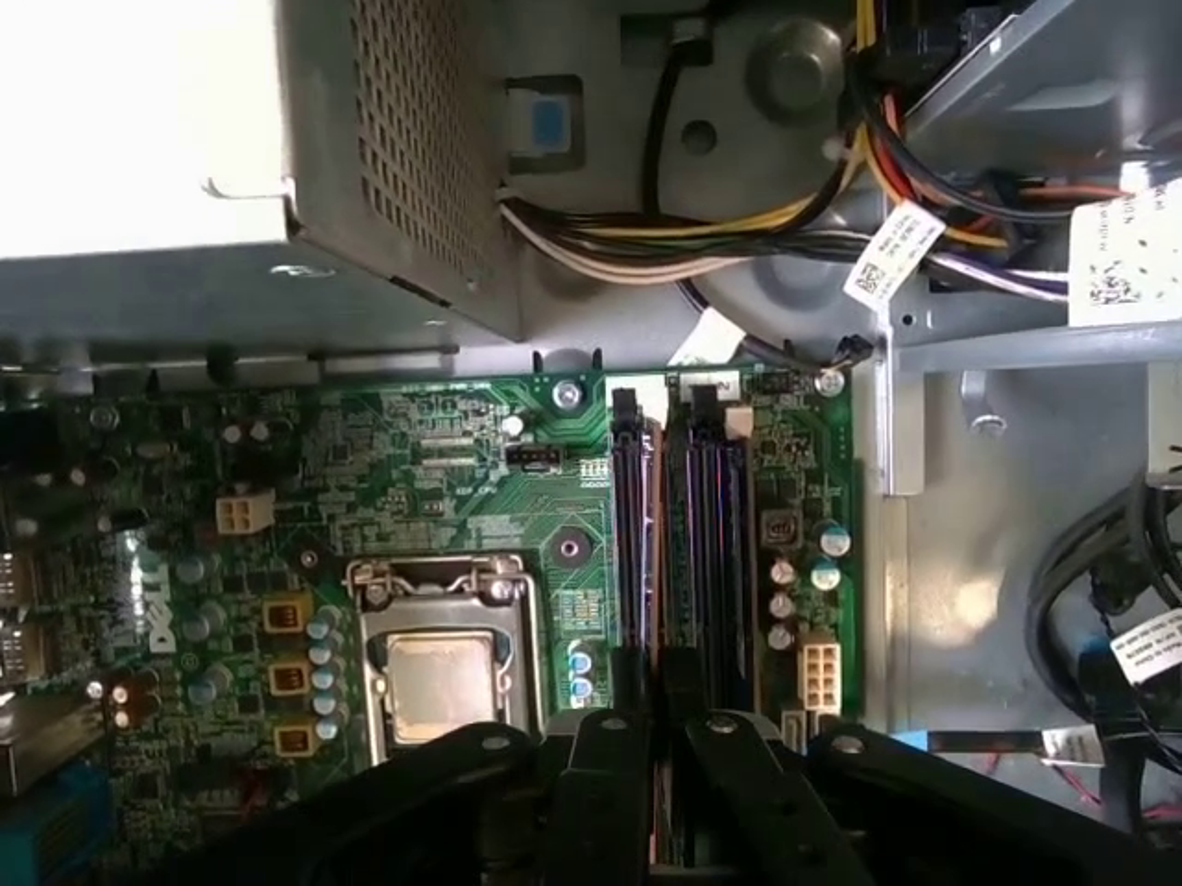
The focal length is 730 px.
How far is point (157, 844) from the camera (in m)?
0.218
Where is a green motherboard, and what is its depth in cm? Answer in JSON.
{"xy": [224, 552], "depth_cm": 20.9}
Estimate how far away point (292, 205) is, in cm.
6.0
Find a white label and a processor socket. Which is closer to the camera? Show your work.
White label: at (909, 231), depth ≈ 17.0 cm
Processor socket: at (449, 622), depth ≈ 20.5 cm
Comparison: 17.0 < 20.5
Closer to the camera: white label
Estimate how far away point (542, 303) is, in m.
0.208
